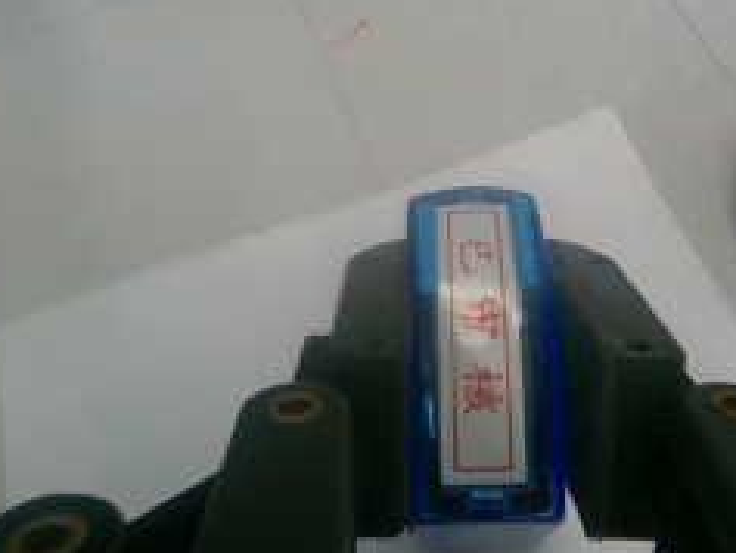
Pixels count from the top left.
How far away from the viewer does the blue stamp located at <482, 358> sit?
3 in
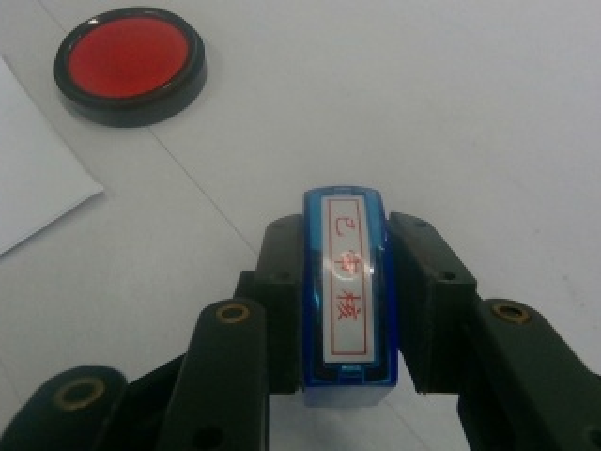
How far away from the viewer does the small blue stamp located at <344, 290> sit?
3 in
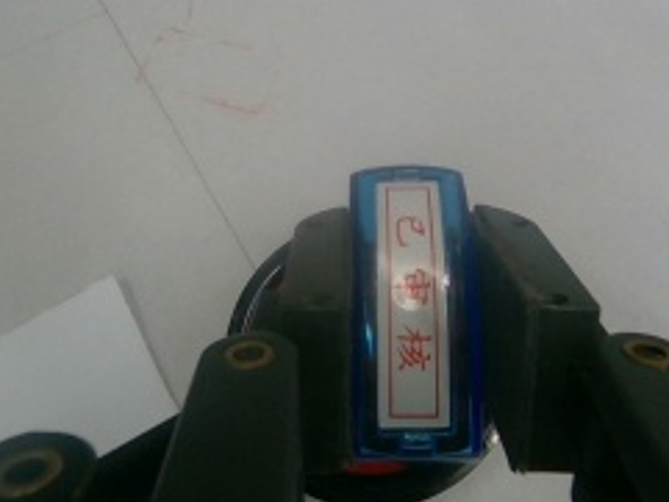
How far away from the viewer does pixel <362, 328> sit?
3 in
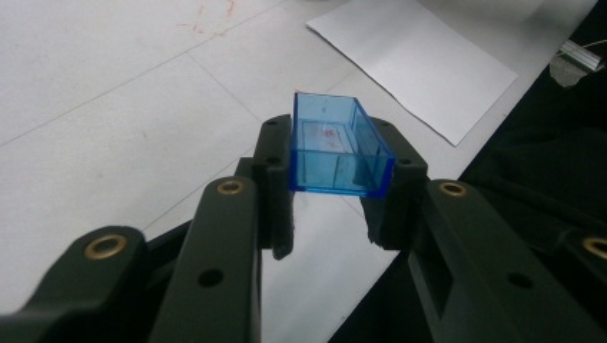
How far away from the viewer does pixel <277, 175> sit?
3 in
